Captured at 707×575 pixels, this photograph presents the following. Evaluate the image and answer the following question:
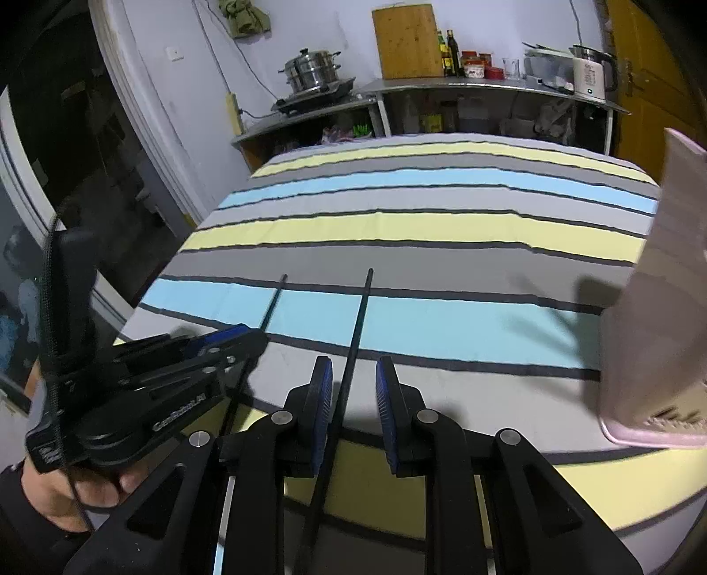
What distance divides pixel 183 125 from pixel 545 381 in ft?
4.459

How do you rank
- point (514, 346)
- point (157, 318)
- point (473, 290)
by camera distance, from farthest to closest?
point (157, 318) > point (473, 290) > point (514, 346)

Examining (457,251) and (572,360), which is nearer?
(572,360)

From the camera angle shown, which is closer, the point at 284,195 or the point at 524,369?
the point at 524,369

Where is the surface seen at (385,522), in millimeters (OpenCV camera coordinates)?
(17, 113, 101)

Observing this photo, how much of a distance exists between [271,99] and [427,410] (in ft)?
5.813

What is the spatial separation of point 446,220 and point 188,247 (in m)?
0.349

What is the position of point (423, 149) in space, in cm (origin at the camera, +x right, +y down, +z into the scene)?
(10.8, -22.1, 35.7)

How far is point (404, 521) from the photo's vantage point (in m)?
0.099

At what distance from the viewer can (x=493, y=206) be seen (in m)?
0.228

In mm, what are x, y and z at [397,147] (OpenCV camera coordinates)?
(73, -235, 380)

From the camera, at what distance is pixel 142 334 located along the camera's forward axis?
0.826ft

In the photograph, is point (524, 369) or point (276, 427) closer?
point (276, 427)

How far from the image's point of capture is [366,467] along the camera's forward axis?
12.4cm

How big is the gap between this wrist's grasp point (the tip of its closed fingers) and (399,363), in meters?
0.041

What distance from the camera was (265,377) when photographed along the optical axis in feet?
0.584

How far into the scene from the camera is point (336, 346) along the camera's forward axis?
180mm

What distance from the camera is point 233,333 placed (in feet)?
0.600

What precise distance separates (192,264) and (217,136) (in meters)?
1.093

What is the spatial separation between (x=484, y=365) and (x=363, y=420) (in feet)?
0.252

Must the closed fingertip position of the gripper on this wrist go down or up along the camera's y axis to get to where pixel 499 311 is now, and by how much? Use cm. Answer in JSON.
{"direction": "up", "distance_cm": 2.7}

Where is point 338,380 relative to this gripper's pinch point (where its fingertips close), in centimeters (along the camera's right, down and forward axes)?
(-0.9, 1.5, 3.4)

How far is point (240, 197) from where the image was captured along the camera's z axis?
0.411 meters

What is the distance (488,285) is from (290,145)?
136.4 cm

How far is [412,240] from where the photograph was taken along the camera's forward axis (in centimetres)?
22.6

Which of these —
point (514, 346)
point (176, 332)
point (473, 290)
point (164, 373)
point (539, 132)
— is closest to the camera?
point (164, 373)

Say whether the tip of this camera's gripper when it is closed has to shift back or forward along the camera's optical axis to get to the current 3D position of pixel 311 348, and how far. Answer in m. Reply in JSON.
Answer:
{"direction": "forward", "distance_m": 0.055}
